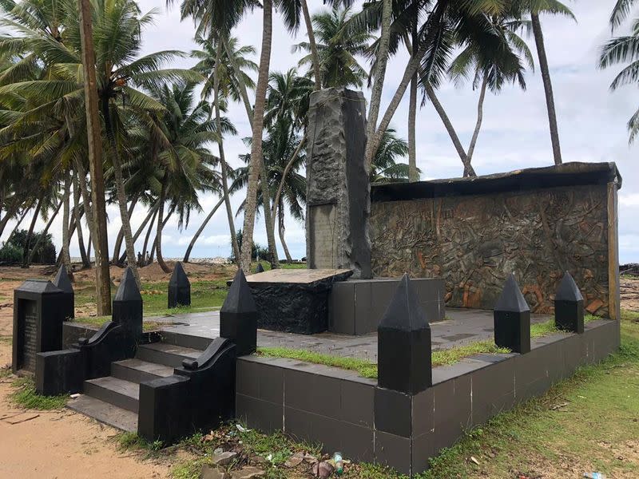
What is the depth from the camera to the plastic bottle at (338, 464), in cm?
402.3
